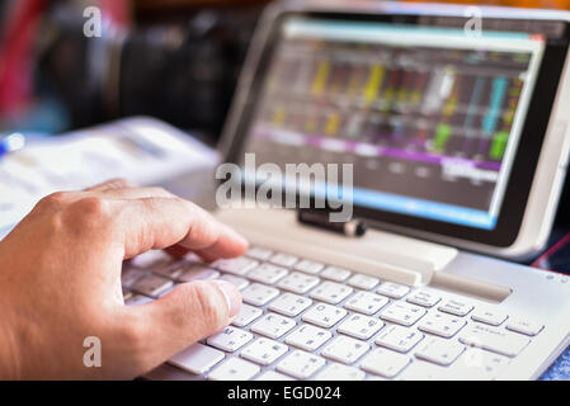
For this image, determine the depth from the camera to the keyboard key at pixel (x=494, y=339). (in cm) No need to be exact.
42 centimetres.
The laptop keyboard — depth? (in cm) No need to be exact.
44 centimetres.
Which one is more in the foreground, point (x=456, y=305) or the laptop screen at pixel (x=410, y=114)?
Point (x=456, y=305).
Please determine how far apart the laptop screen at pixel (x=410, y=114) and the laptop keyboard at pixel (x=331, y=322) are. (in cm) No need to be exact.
16 centimetres.
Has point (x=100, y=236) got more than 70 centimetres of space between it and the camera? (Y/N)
N.
